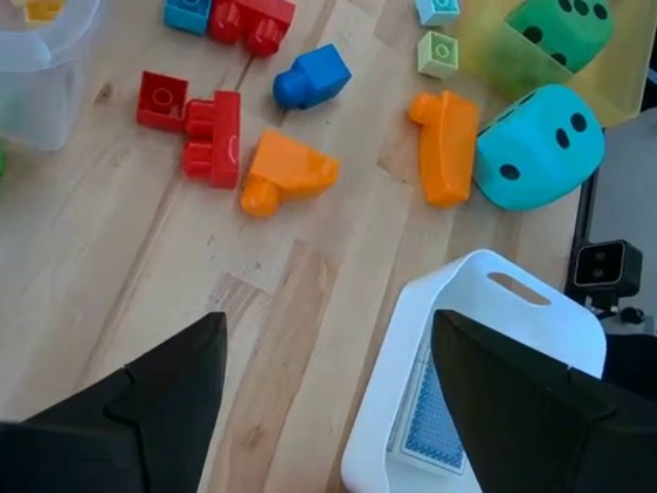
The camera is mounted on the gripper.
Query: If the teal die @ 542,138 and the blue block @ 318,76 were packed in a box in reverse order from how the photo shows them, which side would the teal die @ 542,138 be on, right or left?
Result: Left.
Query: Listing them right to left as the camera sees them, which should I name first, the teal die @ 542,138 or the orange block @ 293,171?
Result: The teal die.
